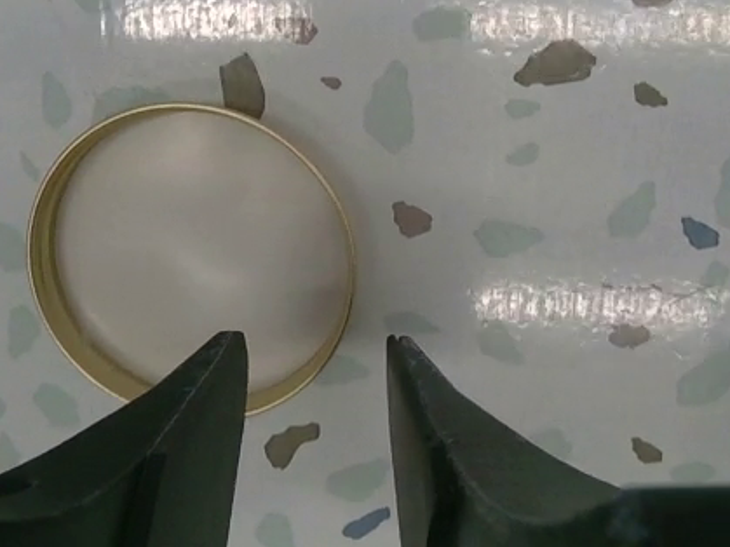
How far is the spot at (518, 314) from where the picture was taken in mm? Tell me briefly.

The spot at (518, 314) is at a depth of 183 mm.

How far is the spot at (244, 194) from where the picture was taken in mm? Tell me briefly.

The spot at (244, 194) is at a depth of 176 mm.

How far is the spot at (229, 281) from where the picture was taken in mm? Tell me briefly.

The spot at (229, 281) is at a depth of 184 mm.

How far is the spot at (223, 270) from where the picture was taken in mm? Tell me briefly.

The spot at (223, 270) is at a depth of 183 mm.

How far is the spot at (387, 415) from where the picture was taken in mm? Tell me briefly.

The spot at (387, 415) is at a depth of 194 mm.

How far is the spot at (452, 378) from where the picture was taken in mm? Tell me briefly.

The spot at (452, 378) is at a depth of 190 mm.

